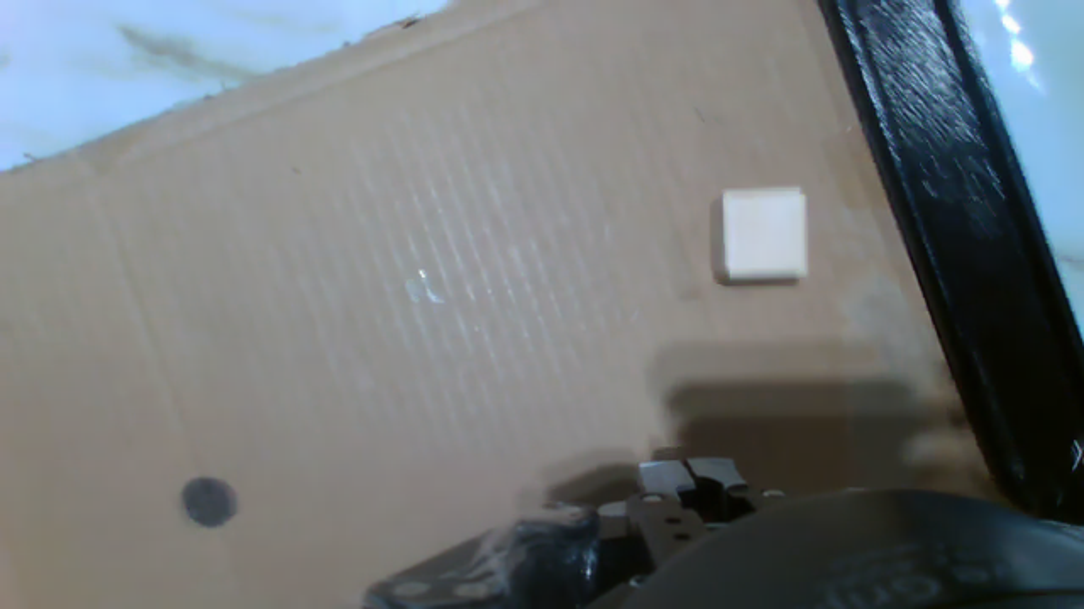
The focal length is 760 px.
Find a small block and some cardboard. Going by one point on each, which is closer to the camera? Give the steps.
Small block: at (766, 256), depth ≈ 28.4 cm
Cardboard: at (366, 307), depth ≈ 31.7 cm
Compare the depths: 28.4 < 31.7
Answer: small block
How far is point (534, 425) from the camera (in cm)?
31.6
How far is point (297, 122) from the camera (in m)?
0.318
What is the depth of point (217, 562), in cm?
31.7
